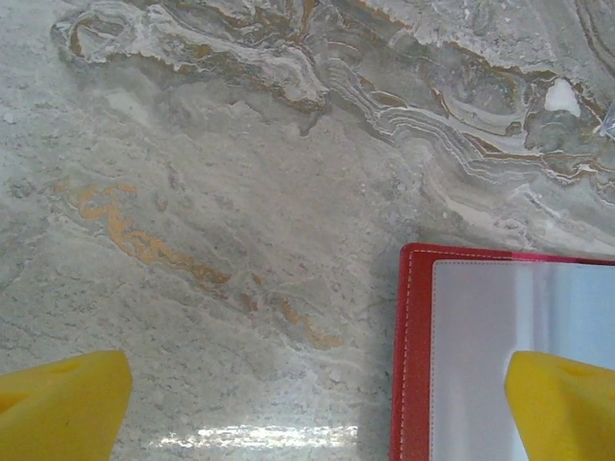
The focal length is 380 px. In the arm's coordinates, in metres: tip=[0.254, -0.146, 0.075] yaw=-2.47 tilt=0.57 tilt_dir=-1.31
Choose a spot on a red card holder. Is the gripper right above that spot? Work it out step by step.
Red card holder: at (410, 429)
Where the gripper would land: (280, 328)
Offset right in the image ≈ 0.049 m
Offset up in the image ≈ -0.039 m
Image right, in the arm's axes = (cos(yaw), sin(yaw)) = (cos(-2.47), sin(-2.47)) = (-0.783, -0.622)
Image up, in the arm's axes = (-sin(yaw), cos(yaw)) = (0.622, -0.783)
Move = offset right × image right + offset up × image up = 0.049 × (-0.783, -0.622) + (-0.039) × (0.622, -0.783) = (-0.063, 0.000) m
New position = tip + move = (0.254, -0.146) + (-0.063, 0.000) = (0.191, -0.146) m
Distance to move = √((-0.063)² + 0.000²) = 0.063 m
Lined up (within 0.02 m)? 0.063 ≥ 0.02, so no
